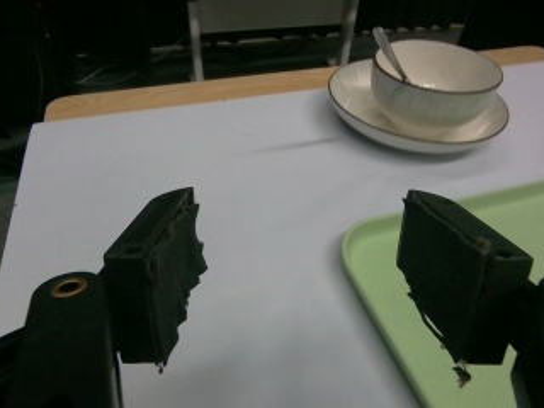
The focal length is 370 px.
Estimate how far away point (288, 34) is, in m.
2.209
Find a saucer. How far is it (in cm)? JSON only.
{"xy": [422, 140], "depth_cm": 32.2}
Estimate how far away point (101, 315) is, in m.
0.061
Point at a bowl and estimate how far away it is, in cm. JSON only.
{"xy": [449, 92], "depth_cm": 30.3}
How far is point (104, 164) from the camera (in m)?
0.332
